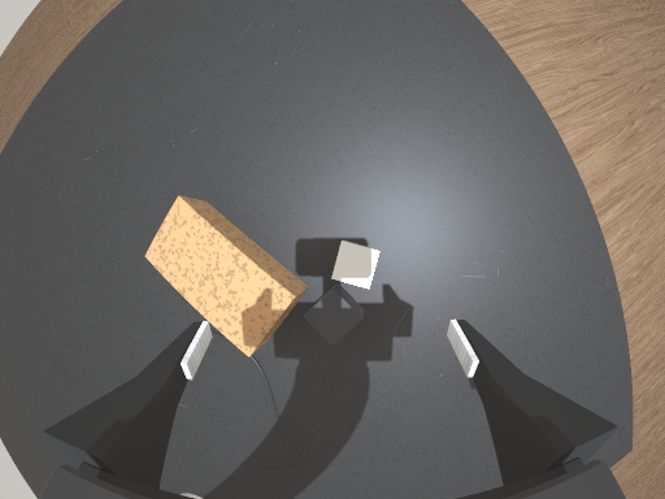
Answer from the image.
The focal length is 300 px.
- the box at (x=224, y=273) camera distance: 25.0 centimeters.
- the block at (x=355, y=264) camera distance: 25.6 centimeters.
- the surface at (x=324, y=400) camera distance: 29.8 centimeters.
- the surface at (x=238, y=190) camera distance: 30.4 centimeters.
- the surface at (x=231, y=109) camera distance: 30.4 centimeters.
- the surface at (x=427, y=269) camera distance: 28.0 centimeters.
